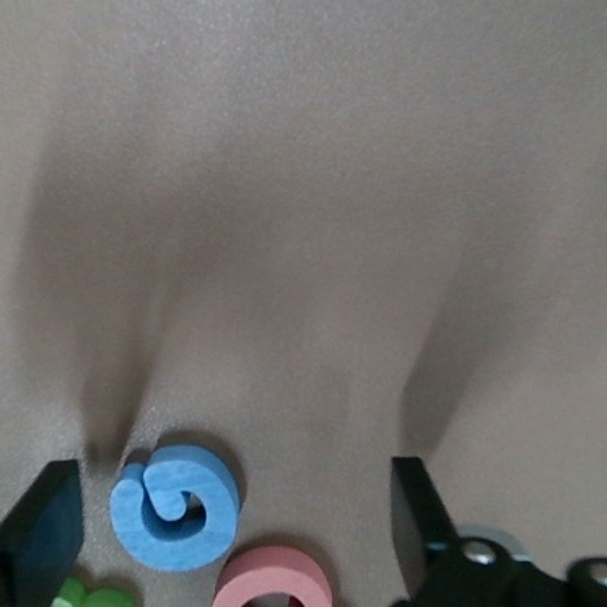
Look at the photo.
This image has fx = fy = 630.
The left-right offset of the red letter near (x=277, y=606) with respect to the end effector is 1.1 centimetres to the right.
In this image, the depth of the red letter near (x=277, y=606) is roughly 17.0 centimetres.
The TCP reaches the blue letter near (x=176, y=506) after a tool-frame translation of 1.5 centimetres to the left, 0.5 centimetres down and 0.6 centimetres back.
Viewed through the wrist-mounted camera, the red letter near (x=277, y=606) is displaced vertically from the gripper's boresight by 3.8 centimetres down.
